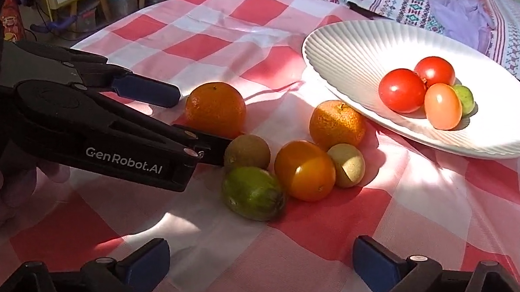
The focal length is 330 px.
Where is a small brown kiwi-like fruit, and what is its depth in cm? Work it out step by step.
Location: (248, 152)
Endpoints: (224, 152), (270, 151)
Span in pixels = √((270 - 224)² + (152 - 151)²) = 46 px
Real span ≈ 2.7 cm
Distance from the camera = focal length · real span / span in pixels = 330 · 2.7 / 46 = 19.4 cm
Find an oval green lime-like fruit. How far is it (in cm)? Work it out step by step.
Location: (252, 194)
Endpoints: (222, 182), (283, 204)
Span in pixels = √((283 - 222)² + (204 - 182)²) = 65 px
Real span ≈ 3.5 cm
Distance from the camera = focal length · real span / span in pixels = 330 · 3.5 / 65 = 17.8 cm
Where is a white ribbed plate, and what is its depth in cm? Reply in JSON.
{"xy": [350, 53], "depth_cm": 27.5}
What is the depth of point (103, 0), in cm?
132.0
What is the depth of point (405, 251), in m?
0.16
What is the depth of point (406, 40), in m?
0.29
